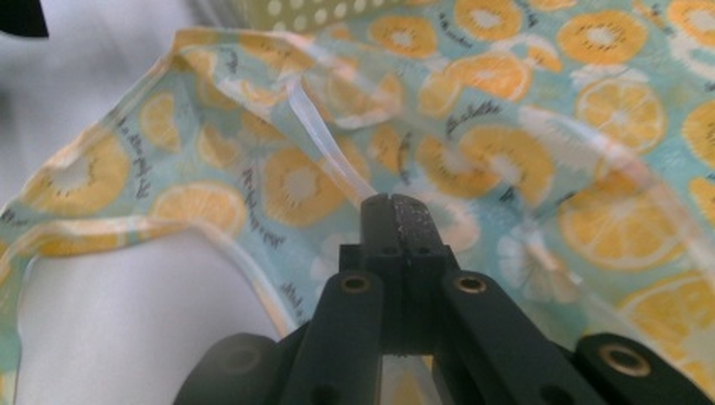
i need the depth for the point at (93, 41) Roughly 28.6 cm.
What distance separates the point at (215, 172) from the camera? Roughly 19.7 cm.
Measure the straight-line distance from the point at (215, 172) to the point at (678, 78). Roughly 26.9 cm.
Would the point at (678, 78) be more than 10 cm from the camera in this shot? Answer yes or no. Yes.
